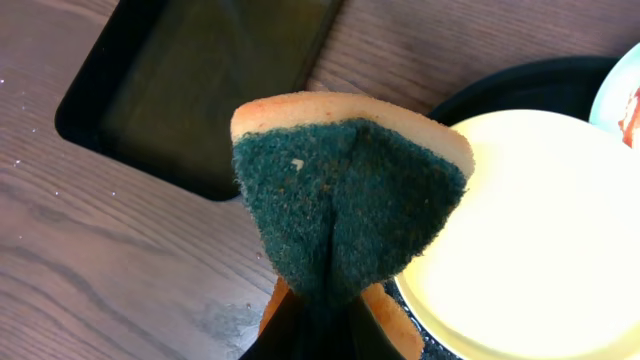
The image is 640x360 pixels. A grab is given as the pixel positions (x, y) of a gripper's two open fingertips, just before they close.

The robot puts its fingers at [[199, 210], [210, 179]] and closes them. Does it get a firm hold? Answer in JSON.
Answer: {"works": true}

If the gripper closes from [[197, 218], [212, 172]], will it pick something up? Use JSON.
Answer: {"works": true}

